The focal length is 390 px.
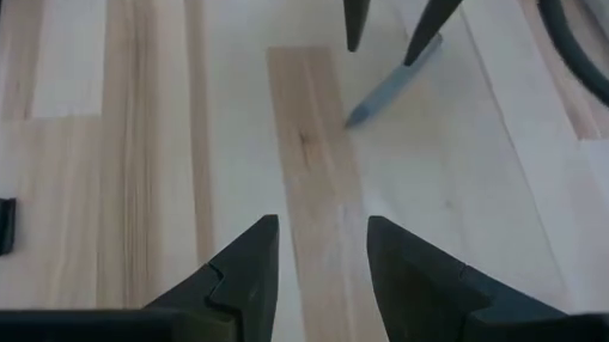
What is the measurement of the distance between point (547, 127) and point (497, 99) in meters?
0.033

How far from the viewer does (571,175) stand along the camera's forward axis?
0.224 m

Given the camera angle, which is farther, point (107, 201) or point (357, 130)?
point (357, 130)

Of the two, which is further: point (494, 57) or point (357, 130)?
point (494, 57)

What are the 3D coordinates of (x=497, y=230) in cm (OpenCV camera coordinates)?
(9.9, 3.0, 20.4)

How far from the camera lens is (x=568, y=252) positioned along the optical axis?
207 mm

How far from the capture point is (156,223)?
0.580ft

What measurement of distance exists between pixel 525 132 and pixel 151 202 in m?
0.209

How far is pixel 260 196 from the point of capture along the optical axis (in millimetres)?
189

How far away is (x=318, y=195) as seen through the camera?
0.195 metres

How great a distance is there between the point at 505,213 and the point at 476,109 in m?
0.062

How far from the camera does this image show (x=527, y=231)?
0.679 feet

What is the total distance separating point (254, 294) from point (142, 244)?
4.83 inches

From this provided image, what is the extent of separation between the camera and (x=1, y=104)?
7.23 inches

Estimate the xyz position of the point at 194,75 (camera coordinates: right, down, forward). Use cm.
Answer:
(-5.9, -5.1, 20.6)

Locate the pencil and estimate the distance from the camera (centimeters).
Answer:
(393, 83), 22.6 centimeters

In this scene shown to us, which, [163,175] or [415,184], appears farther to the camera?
[415,184]

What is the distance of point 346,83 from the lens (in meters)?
0.220
